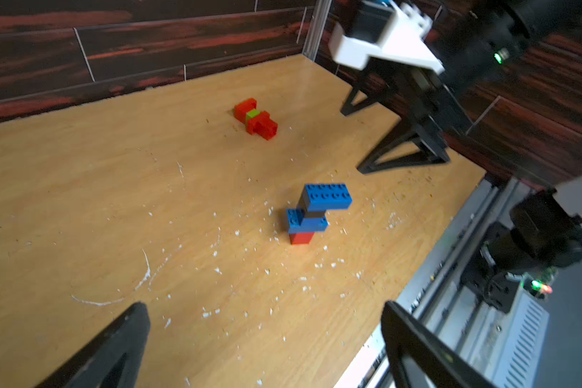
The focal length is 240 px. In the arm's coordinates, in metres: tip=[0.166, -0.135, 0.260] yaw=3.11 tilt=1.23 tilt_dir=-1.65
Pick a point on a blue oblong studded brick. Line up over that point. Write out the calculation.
Blue oblong studded brick: pixel (323, 196)
Where the gripper would land: (227, 383)
Gap right in the image ≈ 0.111 m
Gap up in the image ≈ 0.183 m
Image right, in the arm's axes = (cos(yaw), sin(yaw)) = (cos(3.11), sin(3.11)) = (-1.000, 0.032)
Image up, in the arm's axes = (-sin(yaw), cos(yaw)) = (-0.032, -1.000)
Move = gap right · image right + gap up · image up = 0.111 · (-1.000, 0.032) + 0.183 · (-0.032, -1.000) = (-0.117, -0.179) m
Target = tip + move = (0.166, -0.135) + (-0.117, -0.179) = (0.049, -0.314) m
Distance to move = √((-0.117)² + (-0.179)²) = 0.214 m
Lined up before the move (within 0.02 m)? 0.214 ≥ 0.02, so no
